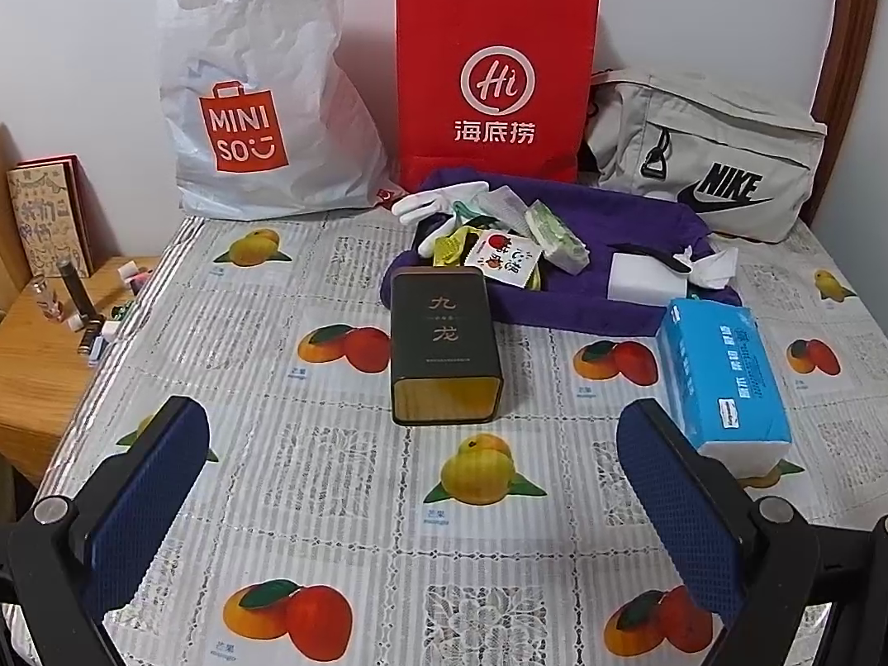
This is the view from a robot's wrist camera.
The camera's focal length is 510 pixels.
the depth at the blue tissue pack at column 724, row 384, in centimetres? 33.7cm.
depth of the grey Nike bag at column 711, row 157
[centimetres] 54.3cm.
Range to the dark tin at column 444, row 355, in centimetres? 36.2cm.
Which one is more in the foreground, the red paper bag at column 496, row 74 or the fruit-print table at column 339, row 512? The fruit-print table.
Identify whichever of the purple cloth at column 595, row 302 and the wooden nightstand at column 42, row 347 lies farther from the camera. The wooden nightstand.
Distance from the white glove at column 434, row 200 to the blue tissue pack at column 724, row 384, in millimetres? 347mm.
